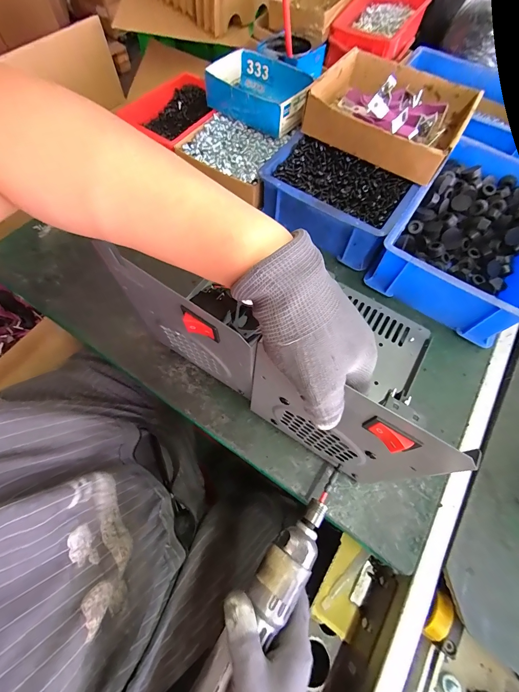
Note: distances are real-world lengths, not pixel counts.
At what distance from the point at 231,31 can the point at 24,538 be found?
1.03 metres

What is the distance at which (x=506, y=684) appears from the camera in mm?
338

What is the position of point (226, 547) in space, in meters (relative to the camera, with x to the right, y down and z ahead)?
(-0.048, 0.297, 0.445)

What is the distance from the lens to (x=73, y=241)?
0.46 metres

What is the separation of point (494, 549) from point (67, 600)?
40.7 centimetres

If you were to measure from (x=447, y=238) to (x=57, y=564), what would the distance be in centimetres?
60.7

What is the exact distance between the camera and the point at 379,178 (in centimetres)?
45.3

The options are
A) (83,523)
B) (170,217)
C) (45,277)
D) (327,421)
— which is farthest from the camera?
(45,277)

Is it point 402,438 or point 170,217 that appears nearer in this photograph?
point 170,217

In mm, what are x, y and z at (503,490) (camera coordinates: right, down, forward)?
(281, 166, 346)

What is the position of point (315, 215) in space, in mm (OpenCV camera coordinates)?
(80, -189, 436)

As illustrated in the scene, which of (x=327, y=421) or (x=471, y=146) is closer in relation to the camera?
(x=327, y=421)

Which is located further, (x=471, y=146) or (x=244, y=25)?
(x=244, y=25)

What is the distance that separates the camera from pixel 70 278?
16.95 inches

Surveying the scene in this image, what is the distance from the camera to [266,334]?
0.17 m

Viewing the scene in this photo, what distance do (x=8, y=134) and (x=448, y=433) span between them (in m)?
0.47

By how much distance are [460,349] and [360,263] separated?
18.6 centimetres

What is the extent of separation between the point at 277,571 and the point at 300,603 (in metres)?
0.04

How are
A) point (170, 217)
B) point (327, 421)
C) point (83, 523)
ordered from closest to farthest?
point (170, 217) < point (327, 421) < point (83, 523)

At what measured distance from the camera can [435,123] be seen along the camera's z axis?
17.39 inches

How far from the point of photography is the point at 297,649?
24.3 cm

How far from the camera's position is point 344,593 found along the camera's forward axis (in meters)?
0.36

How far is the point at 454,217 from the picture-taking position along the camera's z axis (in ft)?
1.46
